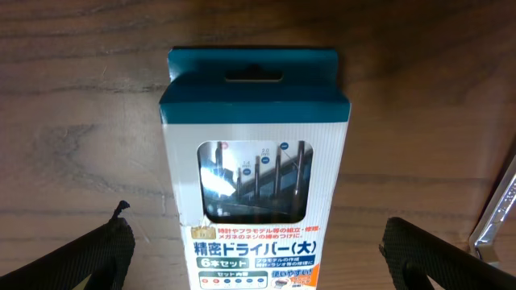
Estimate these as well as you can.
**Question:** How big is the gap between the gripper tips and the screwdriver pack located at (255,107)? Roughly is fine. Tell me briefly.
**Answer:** Something like 5cm.

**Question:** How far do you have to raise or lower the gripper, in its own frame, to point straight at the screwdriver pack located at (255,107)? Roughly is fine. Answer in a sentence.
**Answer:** Go 4cm up.

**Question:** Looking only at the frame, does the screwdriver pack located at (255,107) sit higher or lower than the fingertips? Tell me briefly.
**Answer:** In the frame, the screwdriver pack located at (255,107) appears higher than the fingertips.

